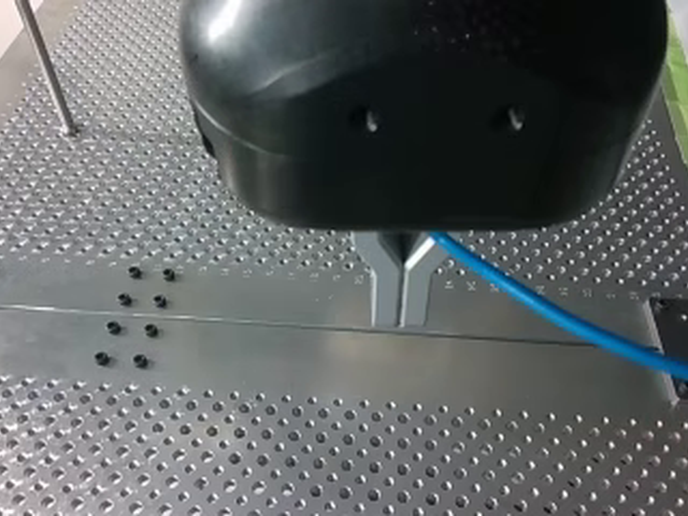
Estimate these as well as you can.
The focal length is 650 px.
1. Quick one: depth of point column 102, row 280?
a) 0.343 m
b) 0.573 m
b
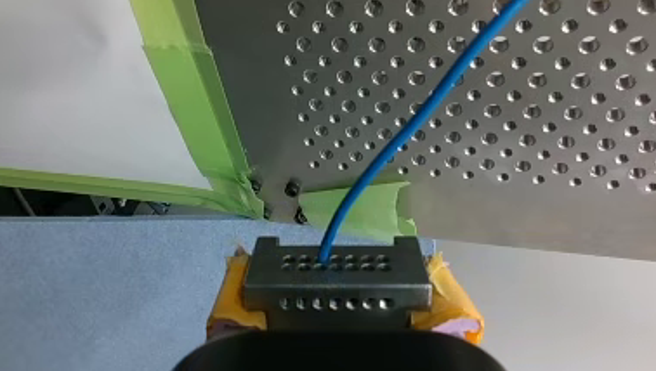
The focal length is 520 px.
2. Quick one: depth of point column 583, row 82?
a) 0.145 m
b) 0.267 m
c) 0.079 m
b
